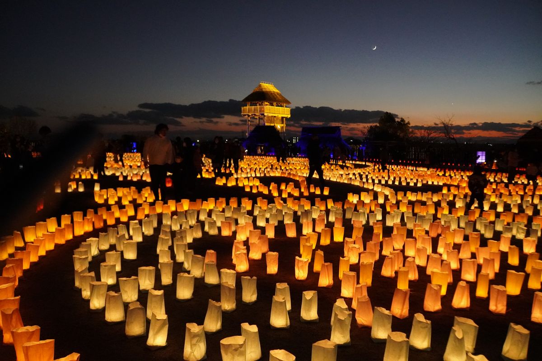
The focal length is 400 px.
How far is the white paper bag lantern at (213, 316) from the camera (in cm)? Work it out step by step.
Endpoints: (213, 300), (212, 333)
Real size ~ 32.3 cm
Size in the image = sqrt((213 - 212)**2 + (333 - 300)**2) = 33 px
Distance = focal length * real size / size in the image = 400 * 32.3 / 33 = 391.5 cm
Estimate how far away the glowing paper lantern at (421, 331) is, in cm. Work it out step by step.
Endpoints: (420, 313), (419, 349)
Real size ~ 33.4 cm
Size in the image = sqrt((420 - 419)**2 + (349 - 313)**2) = 36 px
Distance = focal length * real size / size in the image = 400 * 33.4 / 36 = 371.1 cm
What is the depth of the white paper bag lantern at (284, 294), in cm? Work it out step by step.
Endpoints: (285, 282), (288, 311)
Real size ~ 31.5 cm
Size in the image = sqrt((288 - 285)**2 + (311 - 282)**2) = 29 px
Distance = focal length * real size / size in the image = 400 * 31.5 / 29 = 434.5 cm
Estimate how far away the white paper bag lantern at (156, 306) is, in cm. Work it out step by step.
Endpoints: (149, 290), (150, 318)
Real size ~ 29.2 cm
Size in the image = sqrt((150 - 149)**2 + (318 - 290)**2) = 28 px
Distance = focal length * real size / size in the image = 400 * 29.2 / 28 = 417.1 cm
